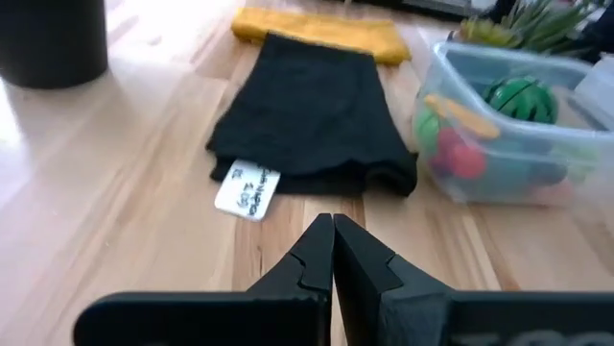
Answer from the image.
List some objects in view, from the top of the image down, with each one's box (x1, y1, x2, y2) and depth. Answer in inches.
black pot: [0, 0, 107, 88]; 9.4 in
green succulent plant: [459, 0, 594, 57]; 12.9 in
yellow folded cloth: [232, 8, 411, 64]; 17.5 in
black folded cloth: [206, 34, 416, 196]; 11.2 in
clear plastic bin: [413, 42, 614, 205]; 8.3 in
toy watermelon: [483, 77, 558, 124]; 9.6 in
red toy ball: [437, 127, 462, 153]; 8.9 in
red toy ball: [447, 143, 486, 179]; 8.6 in

